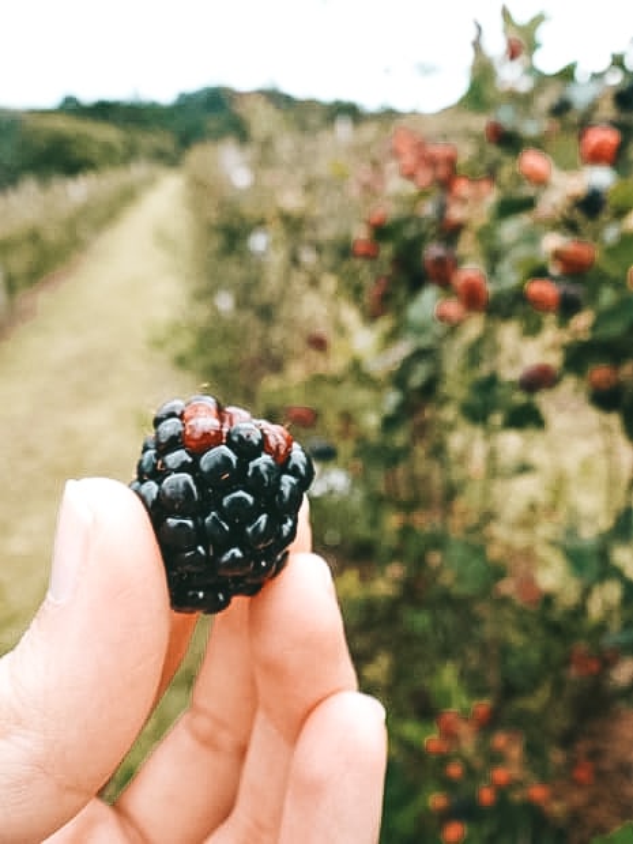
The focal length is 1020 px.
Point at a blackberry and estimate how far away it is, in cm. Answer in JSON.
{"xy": [219, 498], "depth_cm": 12.6}
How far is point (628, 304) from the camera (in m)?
0.169
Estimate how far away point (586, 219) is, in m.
0.178
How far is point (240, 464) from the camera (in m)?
0.127
